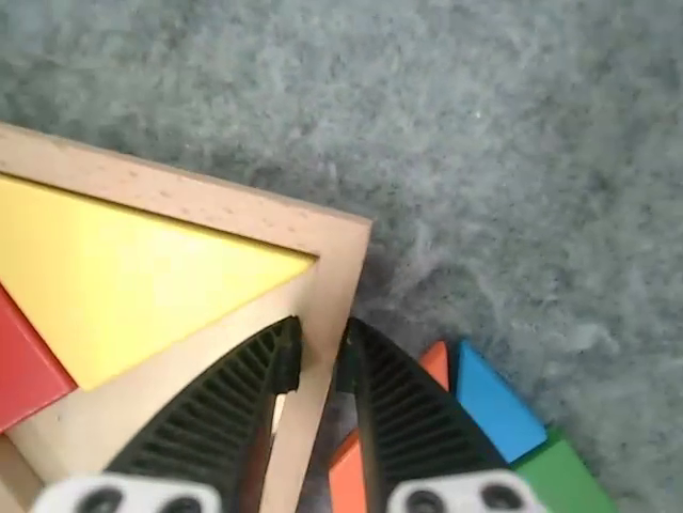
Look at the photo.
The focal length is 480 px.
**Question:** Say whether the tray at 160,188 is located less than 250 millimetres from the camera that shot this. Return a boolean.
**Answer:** True

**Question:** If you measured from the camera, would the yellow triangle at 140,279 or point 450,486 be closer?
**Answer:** Point 450,486.

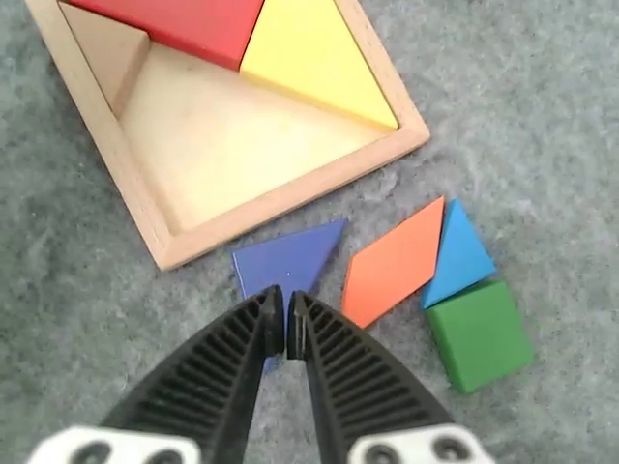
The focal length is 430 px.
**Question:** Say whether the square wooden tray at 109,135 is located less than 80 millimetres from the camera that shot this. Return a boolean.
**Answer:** False

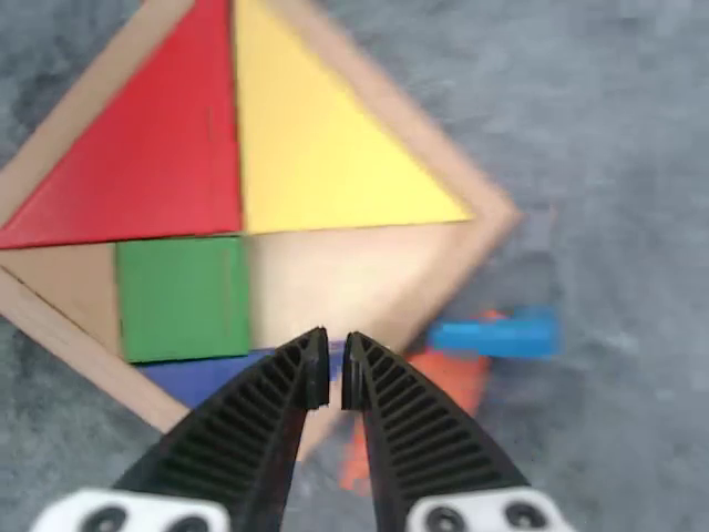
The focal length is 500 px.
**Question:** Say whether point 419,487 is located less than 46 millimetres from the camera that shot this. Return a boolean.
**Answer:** False

